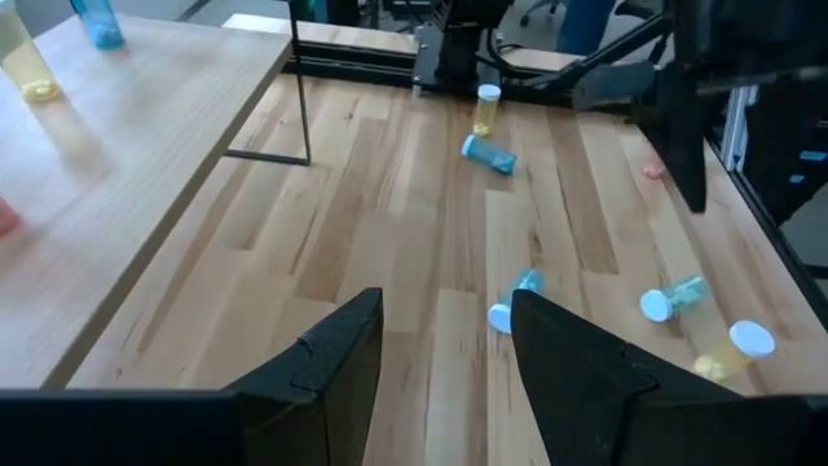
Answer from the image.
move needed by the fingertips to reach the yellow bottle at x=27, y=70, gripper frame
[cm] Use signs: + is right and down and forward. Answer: (-26.6, -6.5, 19.6)
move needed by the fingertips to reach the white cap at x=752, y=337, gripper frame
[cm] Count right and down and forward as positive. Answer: (23.1, 11.5, 16.1)
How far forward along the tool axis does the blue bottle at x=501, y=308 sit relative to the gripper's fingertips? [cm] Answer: 21.2
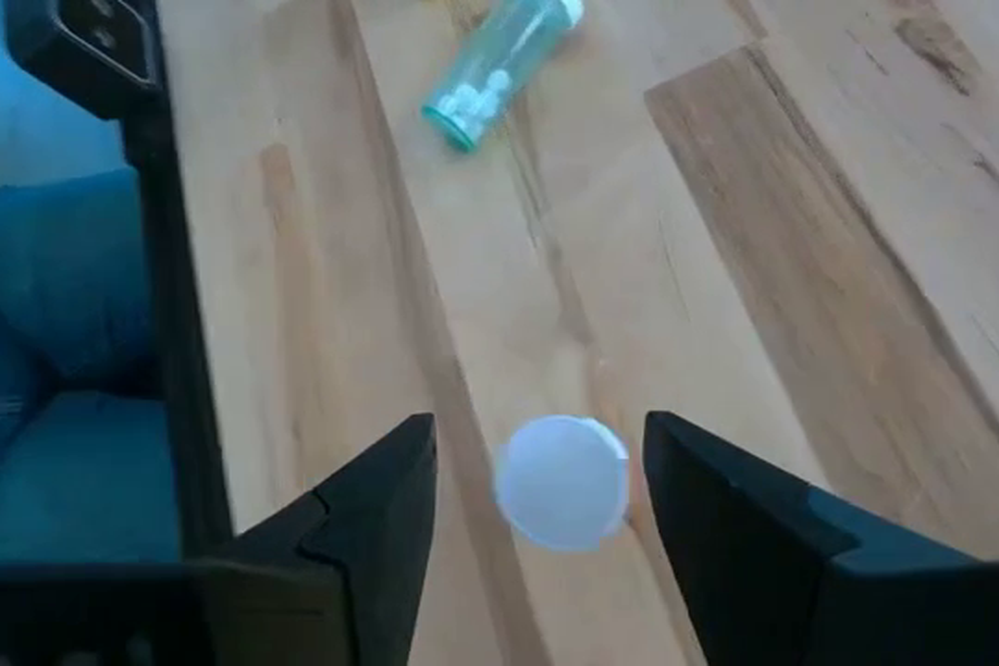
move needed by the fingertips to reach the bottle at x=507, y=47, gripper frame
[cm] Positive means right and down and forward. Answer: (-0.6, -7.6, 13.3)
